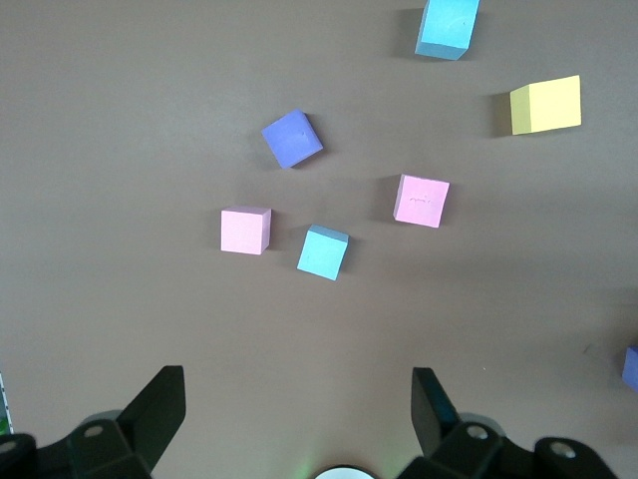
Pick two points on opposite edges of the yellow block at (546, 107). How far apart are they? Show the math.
Physical span ~ 5.9 cm
Opposite edges: (542, 82), (550, 129)
Apparent span = sqrt((550 - 542)**2 + (129 - 82)**2) = 48 px
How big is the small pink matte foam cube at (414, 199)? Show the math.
Physical span ~ 6.3 cm
Opposite edges: (396, 196), (442, 205)
Apparent span = sqrt((442 - 396)**2 + (205 - 196)**2) = 47 px
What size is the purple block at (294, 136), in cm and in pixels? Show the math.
Physical span ~ 6.1 cm
Opposite edges: (272, 150), (311, 127)
Apparent span = sqrt((311 - 272)**2 + (150 - 127)**2) = 45 px
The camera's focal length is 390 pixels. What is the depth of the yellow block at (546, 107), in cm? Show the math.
Distance from the camera = focal length * physical span / apparent span = 390 * 5.9 / 48 = 47.9 cm
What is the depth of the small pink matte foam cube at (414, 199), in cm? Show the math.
Distance from the camera = focal length * physical span / apparent span = 390 * 6.3 / 47 = 52.3 cm
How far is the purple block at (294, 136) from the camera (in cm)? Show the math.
Distance from the camera = focal length * physical span / apparent span = 390 * 6.1 / 45 = 52.9 cm
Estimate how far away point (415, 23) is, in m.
0.536
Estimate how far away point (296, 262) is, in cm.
62.9
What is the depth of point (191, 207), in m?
0.624
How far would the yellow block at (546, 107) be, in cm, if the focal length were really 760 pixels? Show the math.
Distance from the camera = focal length * physical span / apparent span = 760 * 5.9 / 48 = 93.4 cm
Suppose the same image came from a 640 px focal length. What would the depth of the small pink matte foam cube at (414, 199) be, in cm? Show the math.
Distance from the camera = focal length * physical span / apparent span = 640 * 6.3 / 47 = 85.8 cm
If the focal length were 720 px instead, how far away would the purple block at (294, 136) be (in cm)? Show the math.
Distance from the camera = focal length * physical span / apparent span = 720 * 6.1 / 45 = 97.6 cm
